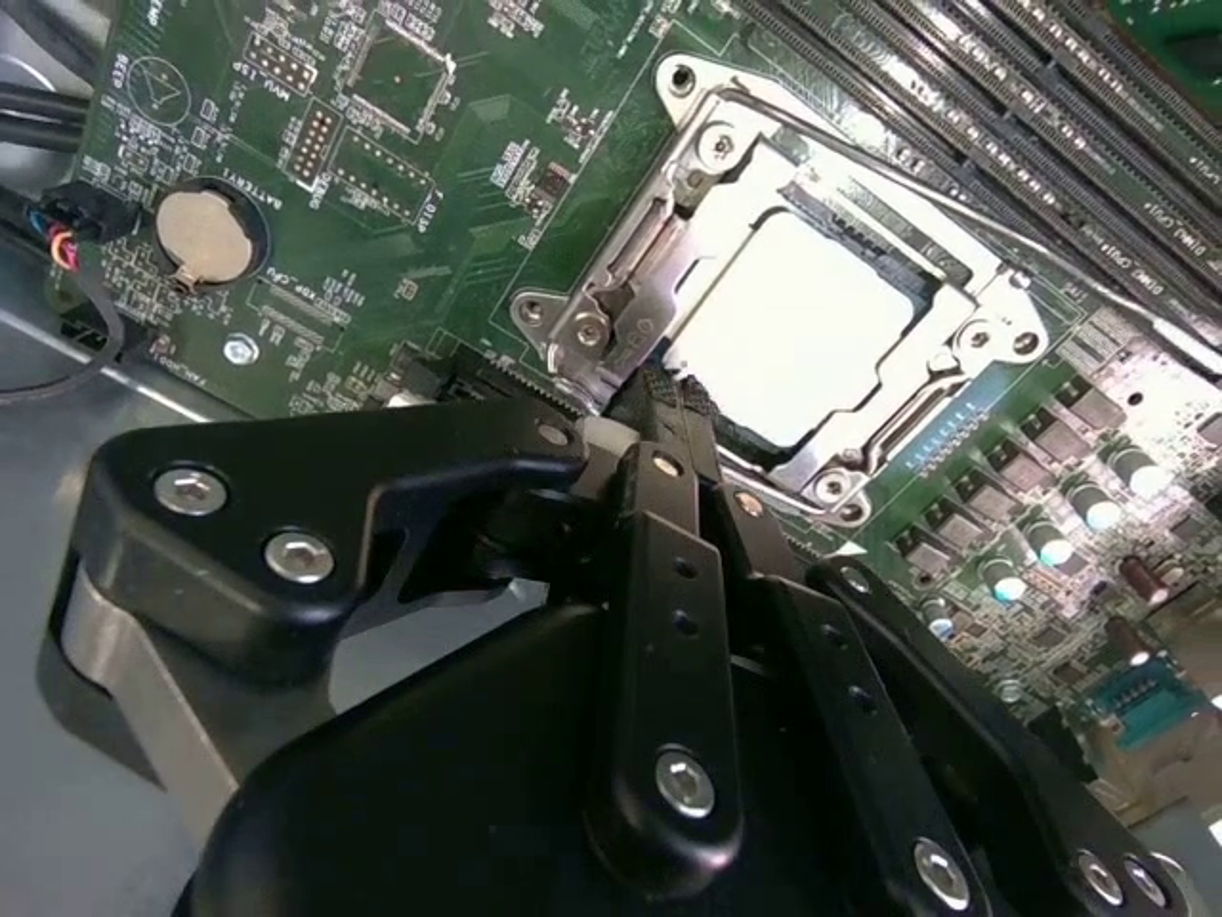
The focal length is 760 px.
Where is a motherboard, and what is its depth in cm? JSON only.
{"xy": [558, 195], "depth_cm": 15.5}
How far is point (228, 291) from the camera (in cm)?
16.9
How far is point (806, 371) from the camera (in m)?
0.164
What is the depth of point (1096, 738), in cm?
22.0
